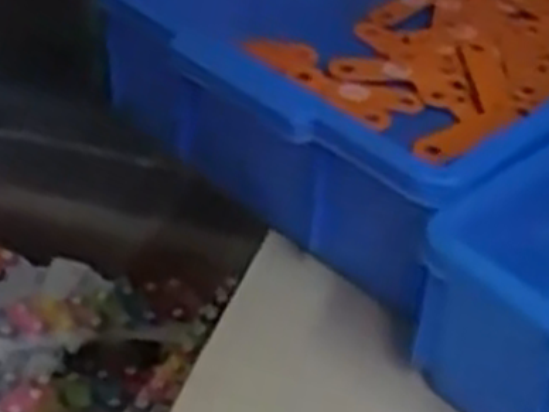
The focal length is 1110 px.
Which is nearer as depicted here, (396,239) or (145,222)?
(396,239)

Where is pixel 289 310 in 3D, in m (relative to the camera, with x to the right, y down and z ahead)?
(0.008, 0.052, 0.553)

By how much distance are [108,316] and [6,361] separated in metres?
0.107

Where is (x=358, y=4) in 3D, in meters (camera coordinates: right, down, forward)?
(0.056, -0.134, 0.732)

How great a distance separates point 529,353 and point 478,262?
4.1 cm

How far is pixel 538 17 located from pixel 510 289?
38.8 cm

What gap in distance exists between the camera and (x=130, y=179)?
115.9 cm

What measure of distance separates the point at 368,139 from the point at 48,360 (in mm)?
713

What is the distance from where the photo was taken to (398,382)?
1.680 ft

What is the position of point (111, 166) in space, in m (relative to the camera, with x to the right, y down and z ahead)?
(-0.164, -0.041, 1.156)

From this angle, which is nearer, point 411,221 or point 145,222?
point 411,221

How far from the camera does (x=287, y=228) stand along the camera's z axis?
0.575 meters

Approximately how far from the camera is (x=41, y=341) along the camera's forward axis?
107.8 cm

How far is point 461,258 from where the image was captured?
437 mm

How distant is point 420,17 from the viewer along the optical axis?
2.463ft

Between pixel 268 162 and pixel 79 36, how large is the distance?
0.729 m

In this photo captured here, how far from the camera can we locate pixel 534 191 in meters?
0.509

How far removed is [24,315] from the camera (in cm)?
109.7

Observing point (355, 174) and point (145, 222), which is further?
point (145, 222)

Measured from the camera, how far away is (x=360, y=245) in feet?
1.770

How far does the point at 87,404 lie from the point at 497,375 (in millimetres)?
669
